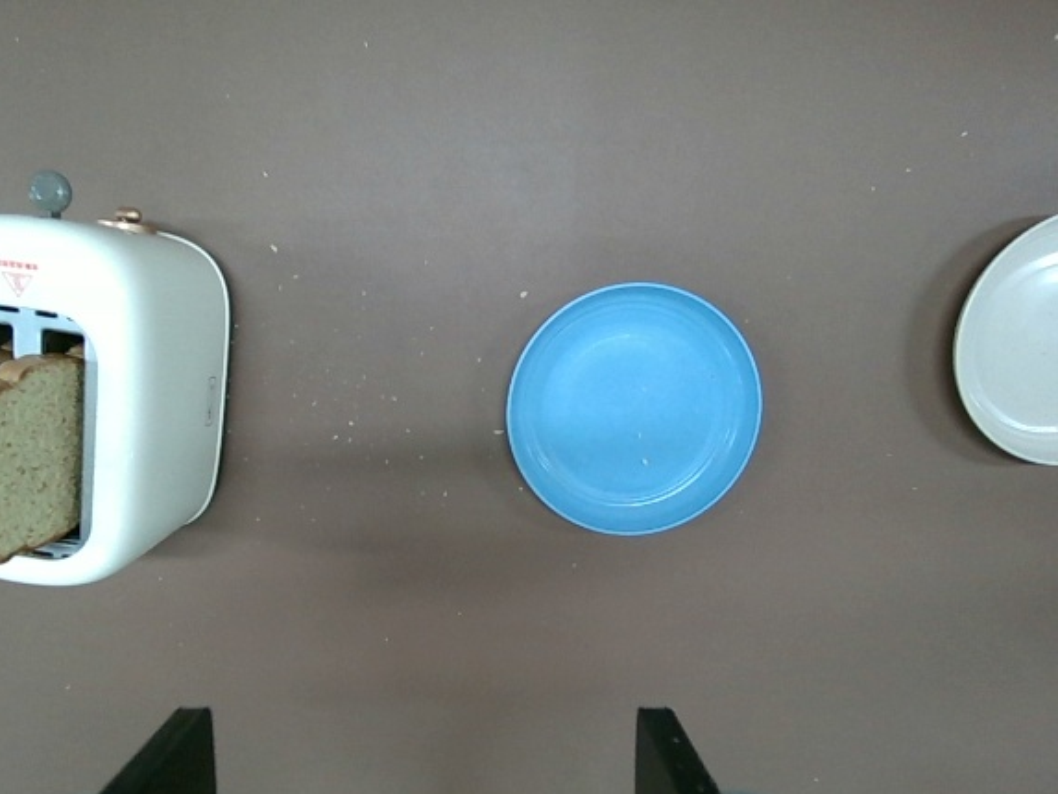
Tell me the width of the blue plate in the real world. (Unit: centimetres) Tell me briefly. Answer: In reality, the blue plate is 20.0cm wide.
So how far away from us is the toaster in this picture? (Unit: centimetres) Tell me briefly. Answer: Seen from the camera, the toaster lies at a depth of 40.6cm.
